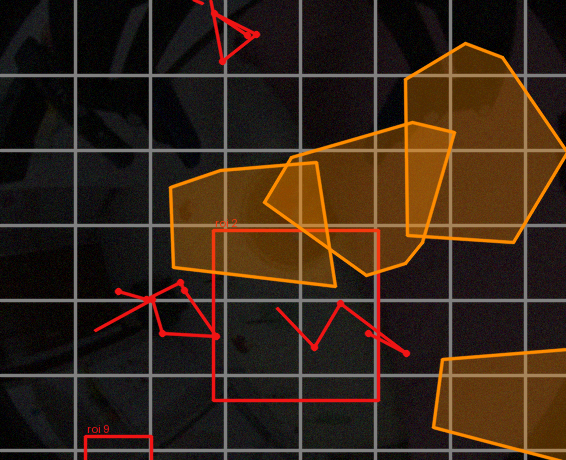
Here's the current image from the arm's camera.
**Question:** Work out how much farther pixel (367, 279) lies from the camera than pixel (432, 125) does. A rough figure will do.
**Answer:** approximately 3 in

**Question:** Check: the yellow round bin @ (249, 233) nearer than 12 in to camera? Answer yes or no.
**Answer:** no

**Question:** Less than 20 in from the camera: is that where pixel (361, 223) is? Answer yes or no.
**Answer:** yes

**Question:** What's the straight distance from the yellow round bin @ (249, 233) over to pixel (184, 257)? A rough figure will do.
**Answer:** approximately 28 in

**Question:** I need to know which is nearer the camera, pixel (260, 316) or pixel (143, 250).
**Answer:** pixel (260, 316)

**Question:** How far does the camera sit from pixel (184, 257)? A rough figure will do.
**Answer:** approximately 44 in

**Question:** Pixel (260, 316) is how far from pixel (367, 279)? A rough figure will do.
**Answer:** approximately 31 in

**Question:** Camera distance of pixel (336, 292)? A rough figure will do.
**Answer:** approximately 30 in

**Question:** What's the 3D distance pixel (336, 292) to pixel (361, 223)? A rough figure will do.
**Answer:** approximately 24 in

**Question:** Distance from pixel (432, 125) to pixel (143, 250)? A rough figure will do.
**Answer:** approximately 65 in

